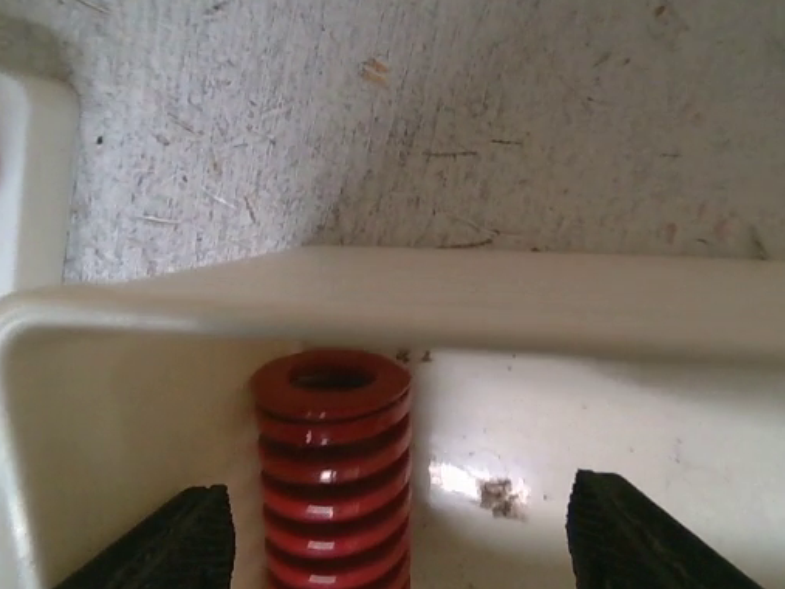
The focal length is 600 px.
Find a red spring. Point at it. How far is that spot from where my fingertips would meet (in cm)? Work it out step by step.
Where the fingertips would meet: at (389, 508), depth: about 9.6 cm
Red spring: at (332, 405), depth: about 10.4 cm
Forward = object depth - fingertip depth = 10.4 - 9.6 = 0.8 cm
Right of the fingertips: about -1.0 cm
Down from the fingertips: about -1.5 cm
Distance = sqrt(forward^2 + right^2 + down^2) = sqrt(0.8^2 + (-1.0)^2 + (-1.5)^2) = 2.0 cm
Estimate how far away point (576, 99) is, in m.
0.107
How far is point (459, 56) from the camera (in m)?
0.109
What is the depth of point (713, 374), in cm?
11.5
